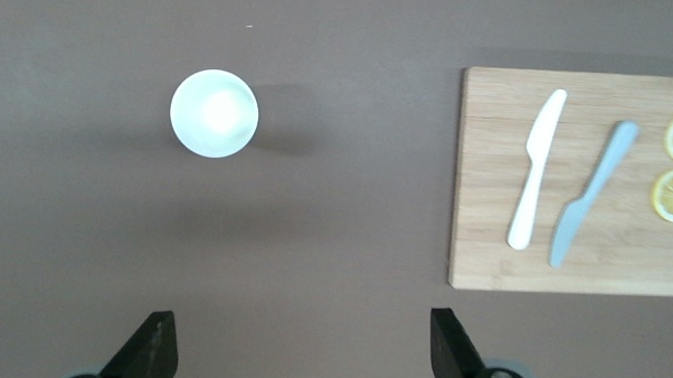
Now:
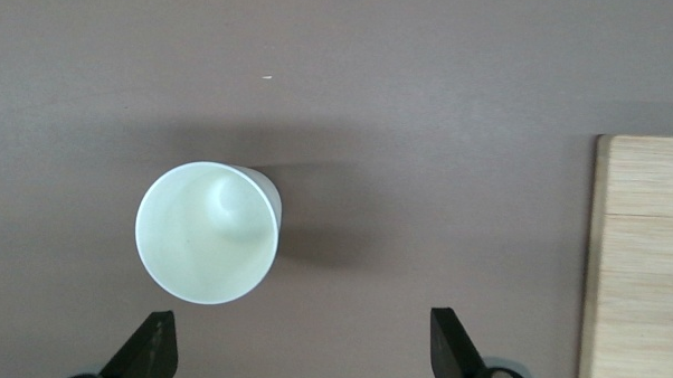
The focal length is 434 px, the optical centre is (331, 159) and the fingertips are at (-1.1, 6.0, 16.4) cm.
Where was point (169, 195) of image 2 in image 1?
[189, 94]
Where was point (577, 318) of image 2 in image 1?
[451, 185]
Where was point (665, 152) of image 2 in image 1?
[501, 77]
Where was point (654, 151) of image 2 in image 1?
[495, 77]
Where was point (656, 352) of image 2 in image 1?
[496, 205]
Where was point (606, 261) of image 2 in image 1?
[466, 147]
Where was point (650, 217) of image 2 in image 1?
[492, 119]
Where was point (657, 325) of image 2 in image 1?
[497, 188]
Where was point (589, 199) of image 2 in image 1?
[458, 109]
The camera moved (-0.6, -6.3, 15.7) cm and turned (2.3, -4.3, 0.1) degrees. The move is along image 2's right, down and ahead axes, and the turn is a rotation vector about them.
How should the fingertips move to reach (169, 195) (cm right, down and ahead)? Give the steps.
In image 1: (189, 94)
Lens distortion: small
Corrected for the turn = (189, 94) rotated by (-2.3, 4.3, -0.1) degrees = (225, 113)
Parallax in y = 113 - 195 = -82 px
Pixels from centre = 113 - 159 = -46 px
Depth = (focal length * move down - pixels from centre * move ahead) / parallax = (434 * (-6.3) - (-46) * 15.7) / (-82) = (-2734.2 - (-722.2)) / (-82) = -2012 / (-82) = 24.5 cm
Right of the camera = (x - centre x) * depth / focal length = (169 - 331) * 24.5 / 434 = -9.1 cm
Down from the camera = (y - centre y) * depth / focal length = (195 - 159) * 24.5 / 434 = 2.0 cm
From the fingertips = (right, down, depth) - fingertips = (-9.1, 2.0, 24.5) - (-1.1, 6.0, 16.4) = (-8.0, -4.0, 8.1) cm
Between the fingers? no
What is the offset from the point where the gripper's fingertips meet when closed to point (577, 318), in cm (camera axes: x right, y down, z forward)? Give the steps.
In image 1: (451, 185)
Lens distortion: small
Corrected for the turn = (451, 185) rotated by (-2.3, 4.3, -0.1) degrees = (487, 203)
Parallax in y = 203 - 318 = -115 px
Pixels from centre = 203 - 159 = 44 px
Depth = (focal length * move down - pixels from centre * move ahead) / parallax = (434 * (-6.3) - 44 * 15.7) / (-115) = (-2734.2 - 690.8) / (-115) = -3425 / (-115) = 29.8 cm
Right of the camera ~ 17.1 cm
Down from the camera ~ 11.0 cm
From the fingertips = (right, down, depth) - fingertips = (17.1, 11.0, 29.8) - (-1.1, 6.0, 16.4) = (18.2, 5.0, 13.4) cm
Between the fingers? no
